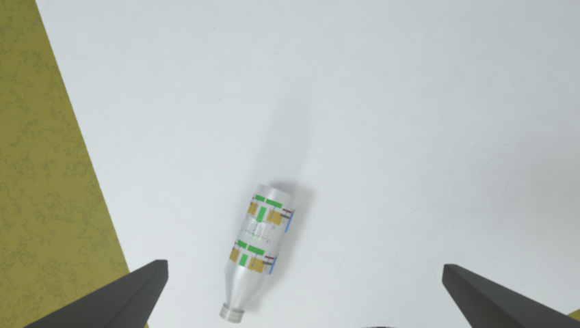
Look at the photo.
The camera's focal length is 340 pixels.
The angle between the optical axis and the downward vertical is 8 degrees.
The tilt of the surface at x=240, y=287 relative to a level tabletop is 26 degrees.
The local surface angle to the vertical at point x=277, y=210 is 75 degrees.
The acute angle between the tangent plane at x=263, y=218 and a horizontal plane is 9 degrees.
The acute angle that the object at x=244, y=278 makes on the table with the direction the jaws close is 70 degrees.
